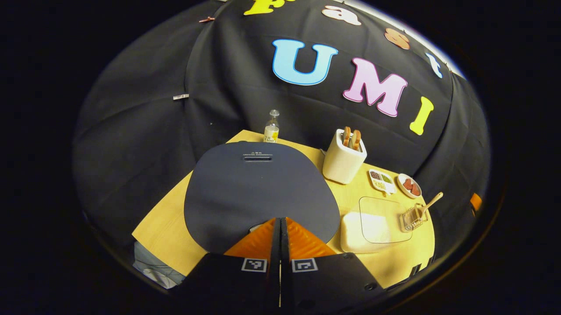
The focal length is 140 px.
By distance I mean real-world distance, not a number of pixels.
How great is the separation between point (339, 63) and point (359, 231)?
808mm

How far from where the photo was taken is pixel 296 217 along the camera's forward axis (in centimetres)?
16.5

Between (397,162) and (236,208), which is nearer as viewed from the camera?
(236,208)

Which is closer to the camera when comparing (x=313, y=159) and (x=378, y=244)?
(x=378, y=244)

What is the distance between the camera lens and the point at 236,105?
28.93 inches

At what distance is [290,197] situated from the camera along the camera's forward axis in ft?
0.62

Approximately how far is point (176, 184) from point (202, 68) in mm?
884

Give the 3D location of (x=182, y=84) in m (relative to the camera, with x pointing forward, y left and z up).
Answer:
(0.573, 0.601, 0.533)

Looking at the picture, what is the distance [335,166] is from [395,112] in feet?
1.83

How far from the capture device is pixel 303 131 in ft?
2.48

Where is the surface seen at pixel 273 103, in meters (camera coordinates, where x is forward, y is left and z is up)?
(0.697, 0.037, 0.353)

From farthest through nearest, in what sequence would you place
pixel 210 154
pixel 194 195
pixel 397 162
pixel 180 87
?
pixel 397 162, pixel 180 87, pixel 210 154, pixel 194 195

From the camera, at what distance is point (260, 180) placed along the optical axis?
20.2cm

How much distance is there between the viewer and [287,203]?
0.18 m

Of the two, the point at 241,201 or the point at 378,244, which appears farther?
the point at 378,244

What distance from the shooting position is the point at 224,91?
2.257 ft

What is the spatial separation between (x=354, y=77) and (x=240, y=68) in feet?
2.00

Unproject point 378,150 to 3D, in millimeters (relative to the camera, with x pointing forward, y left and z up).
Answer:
(707, -600, 69)

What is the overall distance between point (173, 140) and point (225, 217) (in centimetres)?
82.0

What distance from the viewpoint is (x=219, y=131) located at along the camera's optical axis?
834mm

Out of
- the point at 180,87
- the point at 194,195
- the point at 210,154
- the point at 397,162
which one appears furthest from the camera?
the point at 397,162

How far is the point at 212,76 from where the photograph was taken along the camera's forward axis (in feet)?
2.07

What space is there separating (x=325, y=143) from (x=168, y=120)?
93.9cm
